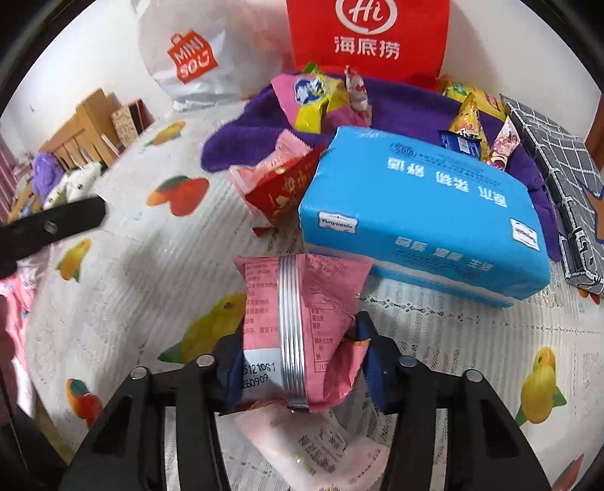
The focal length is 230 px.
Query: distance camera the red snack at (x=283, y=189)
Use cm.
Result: approx. 12.6 cm
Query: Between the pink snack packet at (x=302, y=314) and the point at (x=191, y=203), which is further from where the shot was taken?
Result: the point at (x=191, y=203)
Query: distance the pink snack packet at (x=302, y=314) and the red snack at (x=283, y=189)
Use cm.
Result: approx. 7.1 cm
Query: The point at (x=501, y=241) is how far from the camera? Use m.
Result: approx. 0.089 m
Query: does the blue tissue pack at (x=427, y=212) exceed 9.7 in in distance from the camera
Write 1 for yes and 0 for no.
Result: 0
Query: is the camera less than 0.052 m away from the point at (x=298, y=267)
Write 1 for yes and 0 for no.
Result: 0
